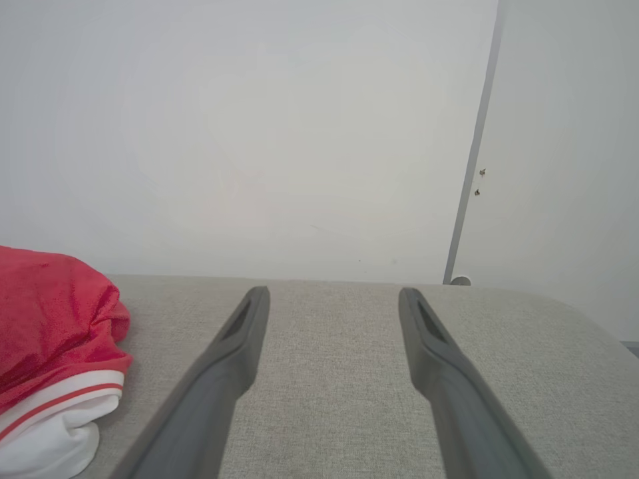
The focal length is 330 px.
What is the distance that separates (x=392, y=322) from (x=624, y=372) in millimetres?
230

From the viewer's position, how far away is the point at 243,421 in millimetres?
223

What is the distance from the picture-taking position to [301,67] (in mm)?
505

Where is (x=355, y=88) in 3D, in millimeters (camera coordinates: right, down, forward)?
(56, -228, 512)

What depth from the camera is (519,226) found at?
638mm

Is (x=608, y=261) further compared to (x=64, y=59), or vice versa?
(x=608, y=261)

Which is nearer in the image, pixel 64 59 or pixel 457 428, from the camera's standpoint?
pixel 457 428

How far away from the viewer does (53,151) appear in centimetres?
56.3

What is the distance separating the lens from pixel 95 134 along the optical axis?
0.551m

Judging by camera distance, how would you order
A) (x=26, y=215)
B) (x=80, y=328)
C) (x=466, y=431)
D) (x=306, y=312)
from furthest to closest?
(x=26, y=215) > (x=306, y=312) > (x=80, y=328) > (x=466, y=431)

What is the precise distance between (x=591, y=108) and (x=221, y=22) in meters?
0.616

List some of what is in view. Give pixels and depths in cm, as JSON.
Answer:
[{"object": "garment", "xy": [5, 346], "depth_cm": 18.6}]

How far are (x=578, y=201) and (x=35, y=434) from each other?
0.813 meters

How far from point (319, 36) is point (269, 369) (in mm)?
457

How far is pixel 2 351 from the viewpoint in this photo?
18.3 cm

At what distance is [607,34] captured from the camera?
1.672 ft

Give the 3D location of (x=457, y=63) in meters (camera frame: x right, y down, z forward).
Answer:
(0.204, -0.259, 0.492)

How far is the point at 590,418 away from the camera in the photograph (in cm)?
23.3
